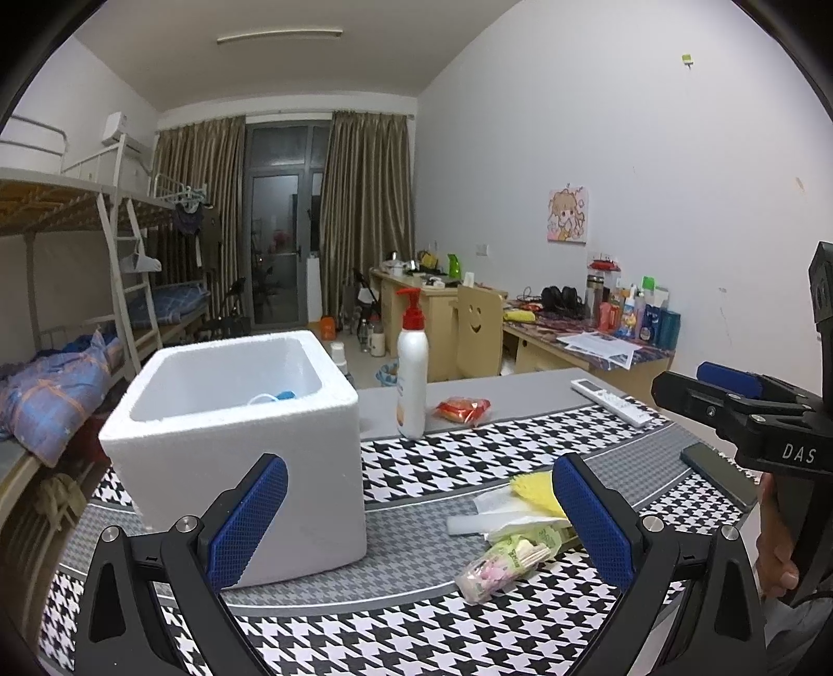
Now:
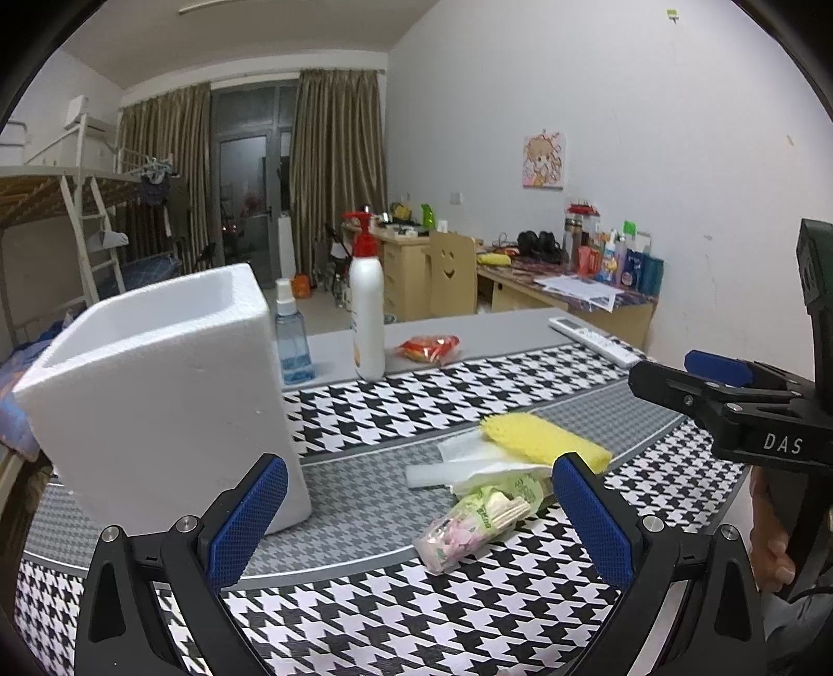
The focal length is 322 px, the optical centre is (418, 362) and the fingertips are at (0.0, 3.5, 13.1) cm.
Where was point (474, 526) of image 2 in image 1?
[507, 565]
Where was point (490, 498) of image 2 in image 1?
[518, 544]
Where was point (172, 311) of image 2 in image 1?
[242, 371]
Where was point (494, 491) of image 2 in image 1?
[521, 538]
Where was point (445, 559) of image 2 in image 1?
[483, 591]
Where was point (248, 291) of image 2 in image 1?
[326, 367]
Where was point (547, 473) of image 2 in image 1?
[565, 524]
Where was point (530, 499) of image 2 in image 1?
[551, 546]
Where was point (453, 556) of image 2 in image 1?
[488, 589]
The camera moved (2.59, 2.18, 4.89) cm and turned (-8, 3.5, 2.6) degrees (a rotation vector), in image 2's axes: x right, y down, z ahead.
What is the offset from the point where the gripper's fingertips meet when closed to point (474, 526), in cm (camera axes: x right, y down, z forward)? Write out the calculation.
Match in image 1: (507, 565)
Lens distortion: too large to triangulate
Depth by eye ≈ 17.6 cm
Right of the camera ≈ 3.4 cm
Down from the camera ≈ 10.0 cm
From the fingertips = (right, down, depth) − fingertips = (3.4, 10.0, 17.6) − (0.0, 3.5, 13.1) = (3.4, 6.5, 4.5) cm
Between the fingers? no
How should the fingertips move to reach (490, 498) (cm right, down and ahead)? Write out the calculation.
Match in image 1: (518, 544)
Lens distortion: too large to triangulate
Depth by eye ≈ 20.5 cm
Right of the camera ≈ 5.0 cm
Down from the camera ≈ 9.4 cm
From the fingertips = (right, down, depth) − fingertips = (5.0, 9.4, 20.5) − (0.0, 3.5, 13.1) = (5.0, 5.9, 7.4) cm
Between the fingers? no
